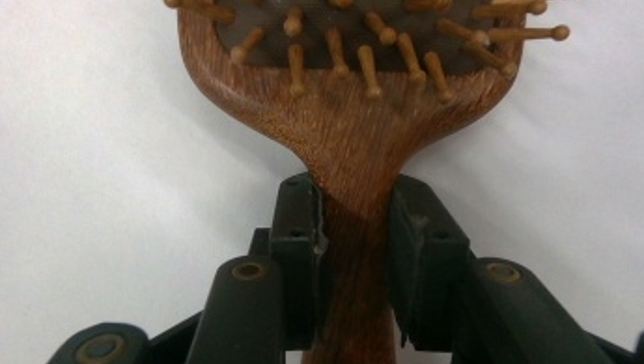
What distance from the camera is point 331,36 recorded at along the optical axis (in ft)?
0.238

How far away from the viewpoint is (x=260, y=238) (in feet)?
0.260

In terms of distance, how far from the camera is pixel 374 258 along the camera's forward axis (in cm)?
8.3

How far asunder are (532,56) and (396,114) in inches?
2.23

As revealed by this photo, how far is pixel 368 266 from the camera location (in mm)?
82

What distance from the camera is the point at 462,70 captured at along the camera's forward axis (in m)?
0.078

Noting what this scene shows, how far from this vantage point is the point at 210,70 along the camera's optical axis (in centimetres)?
7.6

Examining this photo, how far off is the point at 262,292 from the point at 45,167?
3.06 inches

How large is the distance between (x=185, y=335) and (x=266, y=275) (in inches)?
0.65

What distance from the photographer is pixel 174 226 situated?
10.5 centimetres

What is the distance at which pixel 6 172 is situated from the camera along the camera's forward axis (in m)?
0.102

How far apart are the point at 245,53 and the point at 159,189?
4.9 centimetres

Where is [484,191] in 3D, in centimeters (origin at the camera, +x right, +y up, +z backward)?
(4.4, -0.3, -11.0)

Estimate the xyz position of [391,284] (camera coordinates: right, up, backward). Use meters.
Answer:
(0.014, -0.021, -0.081)

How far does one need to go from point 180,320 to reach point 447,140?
0.085 m

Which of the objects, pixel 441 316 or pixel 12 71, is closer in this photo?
pixel 441 316

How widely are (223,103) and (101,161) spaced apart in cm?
4.7

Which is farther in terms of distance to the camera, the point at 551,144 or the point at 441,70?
the point at 551,144

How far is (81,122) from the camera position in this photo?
10.3 centimetres

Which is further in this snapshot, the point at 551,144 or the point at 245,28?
the point at 551,144

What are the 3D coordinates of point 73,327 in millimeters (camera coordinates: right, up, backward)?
(-65, -38, -104)
